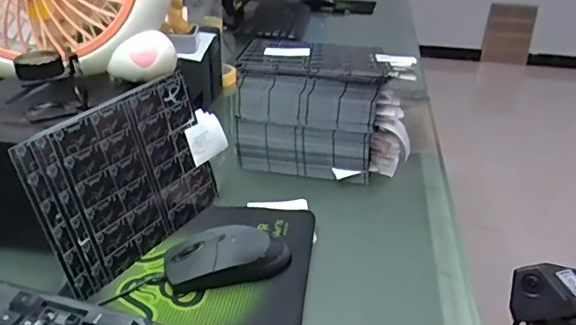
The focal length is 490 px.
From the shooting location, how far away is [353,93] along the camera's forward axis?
58.0cm

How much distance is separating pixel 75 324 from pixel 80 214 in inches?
3.74

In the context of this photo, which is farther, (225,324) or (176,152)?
(176,152)

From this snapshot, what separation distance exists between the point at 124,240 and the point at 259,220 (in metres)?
0.144

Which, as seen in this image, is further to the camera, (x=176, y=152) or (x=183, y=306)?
(x=176, y=152)

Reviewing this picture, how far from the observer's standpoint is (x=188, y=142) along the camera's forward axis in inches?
20.64

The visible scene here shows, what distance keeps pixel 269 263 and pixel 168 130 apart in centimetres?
17.2

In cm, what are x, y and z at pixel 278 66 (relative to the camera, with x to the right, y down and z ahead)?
(-1.1, -11.1, 56.9)

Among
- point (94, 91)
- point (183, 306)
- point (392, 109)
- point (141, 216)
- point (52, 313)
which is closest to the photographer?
point (52, 313)

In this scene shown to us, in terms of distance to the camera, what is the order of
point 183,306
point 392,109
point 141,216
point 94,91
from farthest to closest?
point 392,109
point 94,91
point 141,216
point 183,306

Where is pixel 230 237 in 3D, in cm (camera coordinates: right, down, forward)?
(-5.1, 6.7, 44.1)

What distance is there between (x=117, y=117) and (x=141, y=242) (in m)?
0.121

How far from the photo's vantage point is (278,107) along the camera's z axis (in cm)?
59.4

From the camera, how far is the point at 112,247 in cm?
44.1

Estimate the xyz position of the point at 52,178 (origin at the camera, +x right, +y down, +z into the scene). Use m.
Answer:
(-0.188, 0.013, 0.390)

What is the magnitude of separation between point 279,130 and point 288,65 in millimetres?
84

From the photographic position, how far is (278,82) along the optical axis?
1.895 feet

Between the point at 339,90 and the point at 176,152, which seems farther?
the point at 339,90

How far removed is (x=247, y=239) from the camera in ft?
1.464

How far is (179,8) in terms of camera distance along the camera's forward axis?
68.2 centimetres

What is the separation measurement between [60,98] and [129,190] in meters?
0.118

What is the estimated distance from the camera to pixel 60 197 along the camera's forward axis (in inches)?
15.61

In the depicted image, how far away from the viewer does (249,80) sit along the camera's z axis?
1.925 ft
